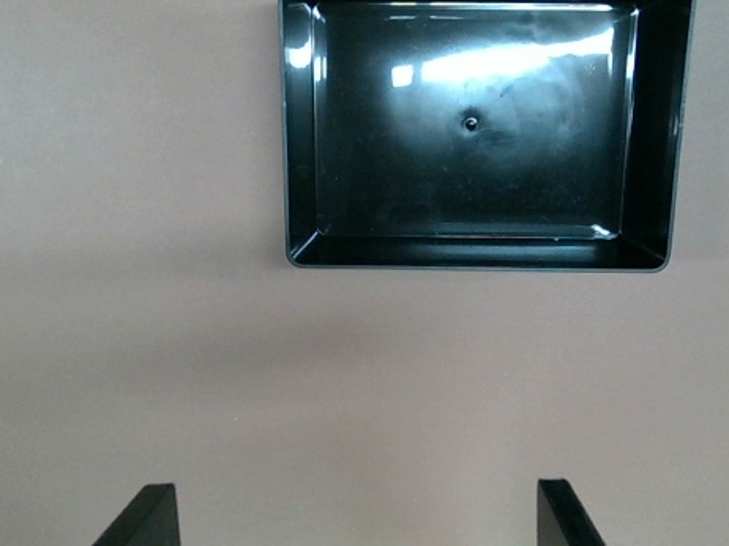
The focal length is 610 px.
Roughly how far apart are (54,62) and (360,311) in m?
0.383

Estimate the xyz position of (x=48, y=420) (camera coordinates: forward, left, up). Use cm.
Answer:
(69.5, 35.1, -16.4)

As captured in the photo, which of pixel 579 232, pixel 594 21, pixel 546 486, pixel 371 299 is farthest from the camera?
pixel 371 299

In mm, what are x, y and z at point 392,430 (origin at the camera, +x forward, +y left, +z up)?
(658, -31, -169)

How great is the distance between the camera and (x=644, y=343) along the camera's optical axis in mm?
608

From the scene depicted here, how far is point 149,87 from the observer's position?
0.597 metres

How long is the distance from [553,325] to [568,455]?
14.8cm

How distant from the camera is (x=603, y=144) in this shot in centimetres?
56.6

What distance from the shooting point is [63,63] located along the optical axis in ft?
1.968

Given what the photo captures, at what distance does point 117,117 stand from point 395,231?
0.961 ft

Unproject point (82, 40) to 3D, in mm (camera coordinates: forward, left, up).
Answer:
(593, 268, 222)

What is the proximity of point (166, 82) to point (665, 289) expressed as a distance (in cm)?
52.9

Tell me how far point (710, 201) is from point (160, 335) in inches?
22.58

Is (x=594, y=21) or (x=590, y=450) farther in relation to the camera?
(x=590, y=450)

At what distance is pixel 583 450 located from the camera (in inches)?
25.25

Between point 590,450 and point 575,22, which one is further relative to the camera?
point 590,450

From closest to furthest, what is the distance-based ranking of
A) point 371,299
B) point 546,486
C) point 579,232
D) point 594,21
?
point 546,486, point 594,21, point 579,232, point 371,299

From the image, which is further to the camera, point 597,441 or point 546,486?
point 597,441

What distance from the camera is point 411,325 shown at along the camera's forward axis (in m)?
0.629

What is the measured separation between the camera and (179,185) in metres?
0.618

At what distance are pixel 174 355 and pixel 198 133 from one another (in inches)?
9.28

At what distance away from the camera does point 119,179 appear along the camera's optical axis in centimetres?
62.1

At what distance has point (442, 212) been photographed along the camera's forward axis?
0.597 m
